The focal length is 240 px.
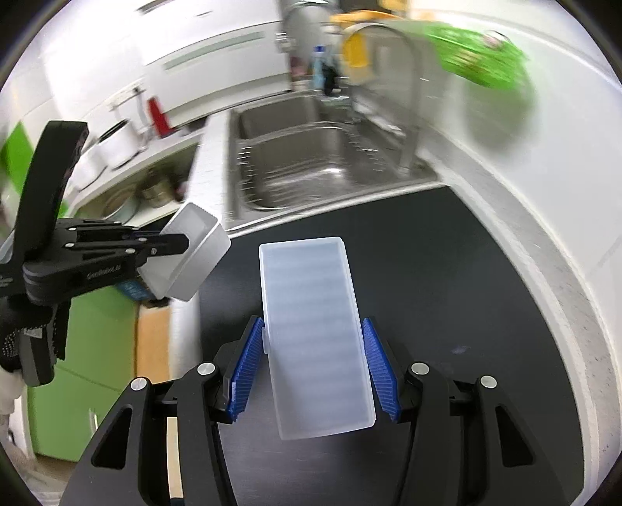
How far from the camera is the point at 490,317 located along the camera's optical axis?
232 mm

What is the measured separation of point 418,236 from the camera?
31.6cm

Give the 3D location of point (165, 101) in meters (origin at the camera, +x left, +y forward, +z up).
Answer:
(0.596, 0.660, 0.657)

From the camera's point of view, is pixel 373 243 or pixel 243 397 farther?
pixel 373 243

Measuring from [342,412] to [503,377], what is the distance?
0.232 m

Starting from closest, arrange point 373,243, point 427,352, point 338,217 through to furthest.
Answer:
point 427,352
point 373,243
point 338,217

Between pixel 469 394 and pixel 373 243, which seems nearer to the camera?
pixel 469 394

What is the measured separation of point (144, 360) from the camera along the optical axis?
1070 mm

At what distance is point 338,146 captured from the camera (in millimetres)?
593

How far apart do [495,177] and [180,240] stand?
18.02 inches

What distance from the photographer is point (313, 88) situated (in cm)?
84.3

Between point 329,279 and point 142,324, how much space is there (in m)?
1.592

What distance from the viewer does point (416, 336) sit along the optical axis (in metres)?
0.238

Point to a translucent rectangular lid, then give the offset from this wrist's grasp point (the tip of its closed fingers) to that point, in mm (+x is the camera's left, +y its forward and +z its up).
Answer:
(315, 331), offset (0, -13, 3)

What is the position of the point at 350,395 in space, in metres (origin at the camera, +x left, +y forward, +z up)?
(-0.019, 0.104, -0.065)

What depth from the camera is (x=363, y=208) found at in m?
0.359

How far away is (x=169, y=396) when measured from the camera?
6.5 centimetres

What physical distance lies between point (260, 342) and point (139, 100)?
147.7 centimetres
